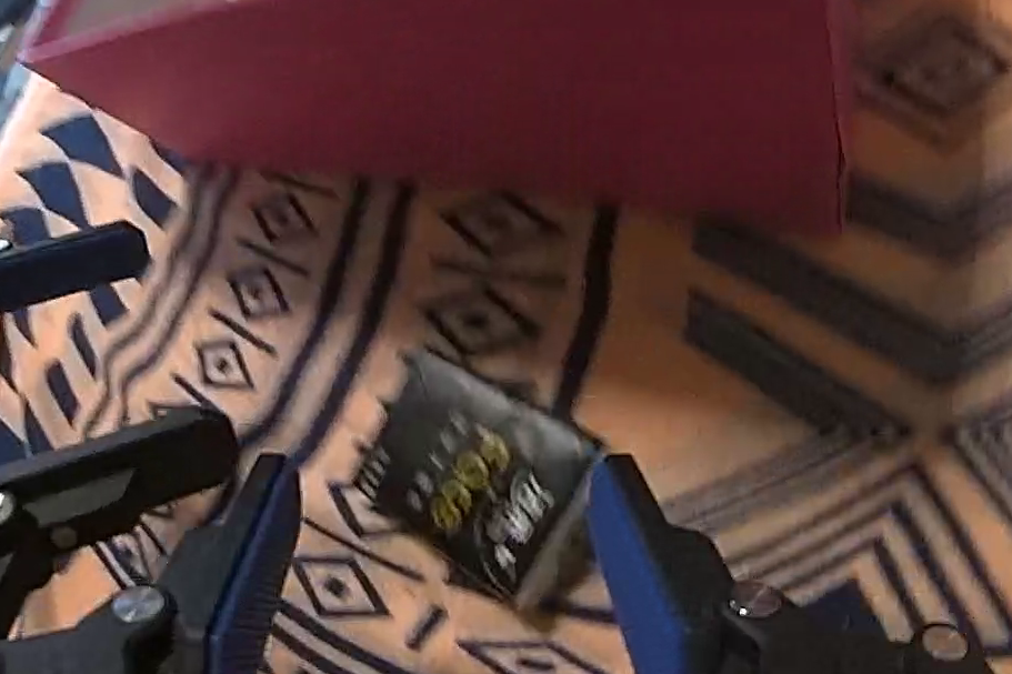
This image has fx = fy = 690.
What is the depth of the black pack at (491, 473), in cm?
17.8
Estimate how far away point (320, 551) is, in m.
0.21
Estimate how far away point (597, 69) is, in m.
0.12
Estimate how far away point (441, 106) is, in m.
0.16
